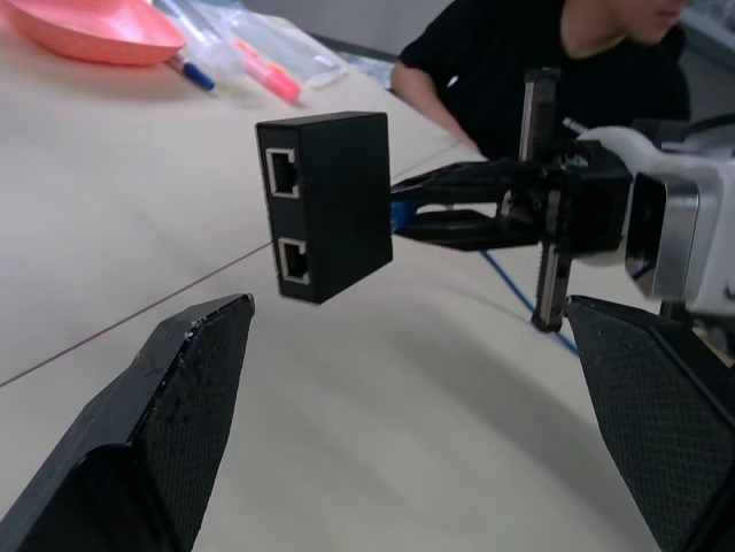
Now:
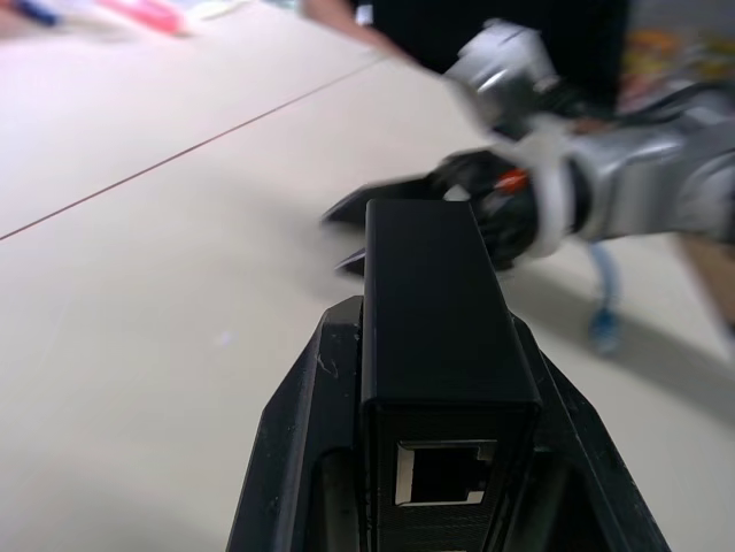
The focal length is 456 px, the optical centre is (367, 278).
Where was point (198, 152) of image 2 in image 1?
hidden
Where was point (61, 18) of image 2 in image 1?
[215, 84]
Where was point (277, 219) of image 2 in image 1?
[376, 299]
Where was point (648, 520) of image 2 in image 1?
on the gripper
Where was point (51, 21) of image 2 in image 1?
[208, 86]
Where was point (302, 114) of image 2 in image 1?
hidden
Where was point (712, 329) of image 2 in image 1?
hidden
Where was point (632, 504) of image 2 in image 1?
on the gripper
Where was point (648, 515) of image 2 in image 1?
on the gripper
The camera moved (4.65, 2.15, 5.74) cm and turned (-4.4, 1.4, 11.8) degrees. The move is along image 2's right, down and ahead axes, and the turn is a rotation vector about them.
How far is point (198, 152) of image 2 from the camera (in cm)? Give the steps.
In image 1: hidden, so can't triangulate
Depth ≈ 27.0 cm
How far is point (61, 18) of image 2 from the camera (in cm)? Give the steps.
In image 1: (215, 84)
Lens distortion: small
With the camera's turn undone = (215, 84) rotated by (4.4, -1.4, -11.8) degrees = (155, 78)
Parallax in x = 155 - 61 = 94 px
Pixels from centre = 155 - 367 = -212 px
Depth = (focal length × move right - pixels from centre × move ahead) / parallax = (456 × 4.65 - (-212) × 5.74) / 94 = (2120.4 - (-1216.88)) / 94 = 3337.28 / 94 = 35.5 cm
